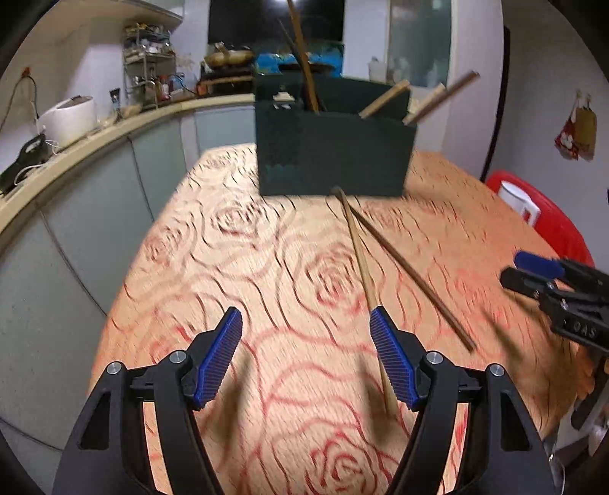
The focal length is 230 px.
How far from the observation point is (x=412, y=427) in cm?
10.4

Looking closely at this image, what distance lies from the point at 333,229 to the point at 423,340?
150 millimetres

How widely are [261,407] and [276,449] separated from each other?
0.093 ft

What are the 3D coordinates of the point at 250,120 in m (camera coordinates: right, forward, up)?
(-0.255, 0.977, 0.630)

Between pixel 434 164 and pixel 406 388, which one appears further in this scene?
pixel 434 164

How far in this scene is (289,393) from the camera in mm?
125

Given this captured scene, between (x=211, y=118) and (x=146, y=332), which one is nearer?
(x=146, y=332)

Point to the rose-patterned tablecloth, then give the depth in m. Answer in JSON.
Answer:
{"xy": [267, 248], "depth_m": 0.228}

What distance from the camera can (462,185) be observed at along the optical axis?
0.41 m

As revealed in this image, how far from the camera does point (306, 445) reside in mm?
100

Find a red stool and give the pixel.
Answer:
(552, 229)

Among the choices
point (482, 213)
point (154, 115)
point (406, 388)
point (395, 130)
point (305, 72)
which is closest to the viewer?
point (406, 388)

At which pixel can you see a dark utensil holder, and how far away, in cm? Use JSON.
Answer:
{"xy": [335, 152], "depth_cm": 27.3}

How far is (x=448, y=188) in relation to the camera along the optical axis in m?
0.39

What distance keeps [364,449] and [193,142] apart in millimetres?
1282

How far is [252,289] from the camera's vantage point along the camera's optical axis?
188 mm

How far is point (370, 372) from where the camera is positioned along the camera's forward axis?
0.447 feet

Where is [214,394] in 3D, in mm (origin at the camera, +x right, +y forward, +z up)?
(-34, 71, -53)

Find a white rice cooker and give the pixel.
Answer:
(70, 118)

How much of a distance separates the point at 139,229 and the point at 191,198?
1.876ft

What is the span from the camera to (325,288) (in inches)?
7.57
